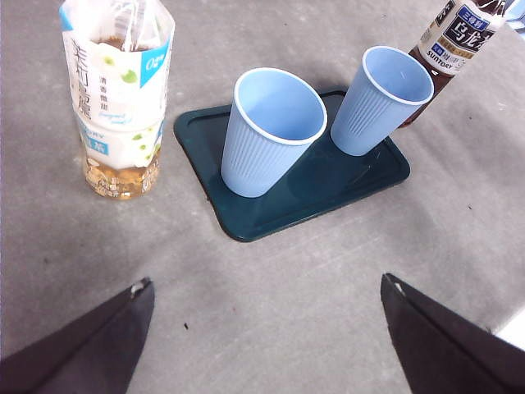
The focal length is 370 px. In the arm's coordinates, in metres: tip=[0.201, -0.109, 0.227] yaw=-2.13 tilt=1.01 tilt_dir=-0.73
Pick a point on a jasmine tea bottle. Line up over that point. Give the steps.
Jasmine tea bottle: pixel (119, 91)
Spot straight below the gripper: (198, 391)
Error right in the image ~ -0.081 m
Error up in the image ~ 0.139 m
Image right, in the arm's axes = (cos(yaw), sin(yaw)) = (cos(-2.13), sin(-2.13)) = (-0.531, -0.848)
Image up, in the arm's axes = (-sin(yaw), cos(yaw)) = (0.848, -0.531)
Move = error right * image right + error up * image up = -0.081 * (-0.531, -0.848) + 0.139 * (0.848, -0.531) = (0.161, -0.005) m
Goal = tip + move = (0.201, -0.109) + (0.161, -0.005) = (0.362, -0.114) m
Distance to move = sqrt(0.161**2 + (-0.005)**2) = 0.161 m
Lined up before moving (within 0.02 m)? 0.161 >= 0.02, so no
